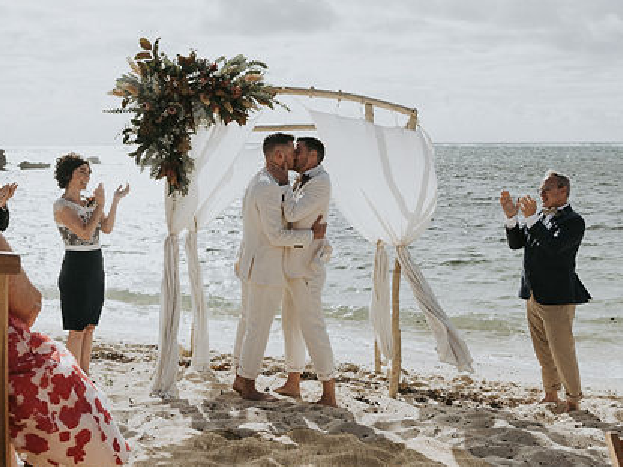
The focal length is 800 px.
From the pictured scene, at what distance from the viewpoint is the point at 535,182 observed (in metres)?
43.6

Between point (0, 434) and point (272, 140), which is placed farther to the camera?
point (272, 140)

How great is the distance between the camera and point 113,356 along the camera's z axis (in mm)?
8202

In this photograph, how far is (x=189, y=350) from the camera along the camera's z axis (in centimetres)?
807

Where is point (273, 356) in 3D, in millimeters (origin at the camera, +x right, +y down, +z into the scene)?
(-414, 1339, 8790)

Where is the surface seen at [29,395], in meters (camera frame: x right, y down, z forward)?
(-1.03, 0.59, 2.94)

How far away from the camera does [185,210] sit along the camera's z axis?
6.64m

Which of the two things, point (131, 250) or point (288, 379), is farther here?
point (131, 250)

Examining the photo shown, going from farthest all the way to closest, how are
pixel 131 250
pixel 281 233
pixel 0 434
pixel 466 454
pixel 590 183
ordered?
pixel 590 183 > pixel 131 250 > pixel 281 233 > pixel 466 454 > pixel 0 434

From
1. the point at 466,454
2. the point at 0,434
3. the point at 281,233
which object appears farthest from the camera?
the point at 281,233

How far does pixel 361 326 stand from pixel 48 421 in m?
9.56

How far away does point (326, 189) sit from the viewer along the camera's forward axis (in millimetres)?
6423

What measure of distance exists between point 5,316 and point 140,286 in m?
12.9

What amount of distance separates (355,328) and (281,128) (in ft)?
17.8

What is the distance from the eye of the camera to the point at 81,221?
5900 millimetres

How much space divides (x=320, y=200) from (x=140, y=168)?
148 cm

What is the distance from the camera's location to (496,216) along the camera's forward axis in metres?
26.2

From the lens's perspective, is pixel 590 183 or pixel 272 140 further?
pixel 590 183

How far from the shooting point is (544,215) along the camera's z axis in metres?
6.50

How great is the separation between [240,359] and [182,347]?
2162 millimetres

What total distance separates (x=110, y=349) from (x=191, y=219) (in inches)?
100

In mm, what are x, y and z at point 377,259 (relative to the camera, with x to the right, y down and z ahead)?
(603, 230, 7362)

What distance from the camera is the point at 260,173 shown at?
21.5ft
